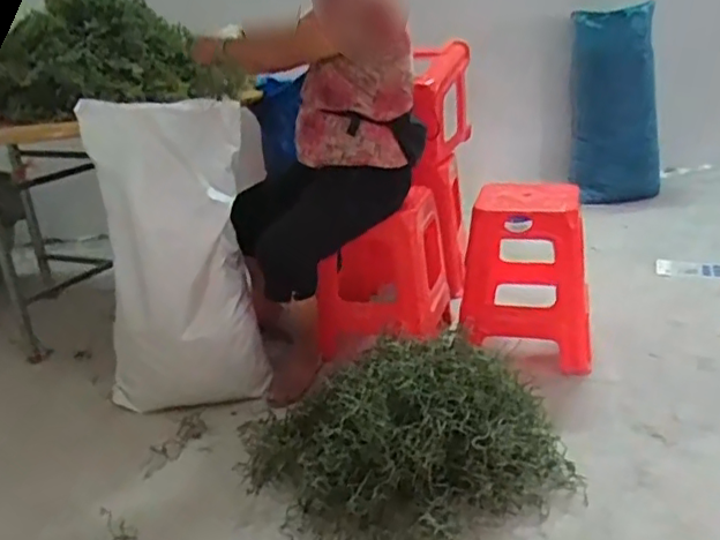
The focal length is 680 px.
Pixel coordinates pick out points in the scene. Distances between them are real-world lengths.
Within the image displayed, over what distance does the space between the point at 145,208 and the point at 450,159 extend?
39.77 inches

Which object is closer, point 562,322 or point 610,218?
point 562,322

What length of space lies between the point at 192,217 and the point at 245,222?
15.98 inches

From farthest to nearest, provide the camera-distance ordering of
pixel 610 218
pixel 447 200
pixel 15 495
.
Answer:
pixel 610 218 > pixel 447 200 > pixel 15 495

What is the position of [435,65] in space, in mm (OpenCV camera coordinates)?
(228, -617, 2055)

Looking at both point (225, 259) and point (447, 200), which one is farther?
point (447, 200)

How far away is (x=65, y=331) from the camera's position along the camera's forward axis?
6.953ft

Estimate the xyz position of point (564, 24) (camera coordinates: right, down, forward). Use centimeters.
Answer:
(70.7, -84.6, 235.6)

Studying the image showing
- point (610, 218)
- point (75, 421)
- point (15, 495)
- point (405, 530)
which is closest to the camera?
point (405, 530)

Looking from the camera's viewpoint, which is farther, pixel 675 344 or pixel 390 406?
pixel 675 344

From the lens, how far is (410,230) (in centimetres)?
176.2

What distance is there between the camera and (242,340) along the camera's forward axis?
169.2 cm

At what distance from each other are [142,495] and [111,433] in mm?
297

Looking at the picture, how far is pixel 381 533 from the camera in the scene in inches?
50.45

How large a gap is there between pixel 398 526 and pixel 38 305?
1398 millimetres

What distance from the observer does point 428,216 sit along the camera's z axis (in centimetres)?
190.8

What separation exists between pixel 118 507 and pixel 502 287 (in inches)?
45.39

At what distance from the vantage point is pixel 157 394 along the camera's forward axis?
1.67 meters

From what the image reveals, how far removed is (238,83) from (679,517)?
4.760 ft

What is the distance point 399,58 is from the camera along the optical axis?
1.67m

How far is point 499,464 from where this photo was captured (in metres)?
1.29

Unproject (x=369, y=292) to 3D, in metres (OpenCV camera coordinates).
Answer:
(0.028, 0.064, 1.939)

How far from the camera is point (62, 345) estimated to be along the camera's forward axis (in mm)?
2116
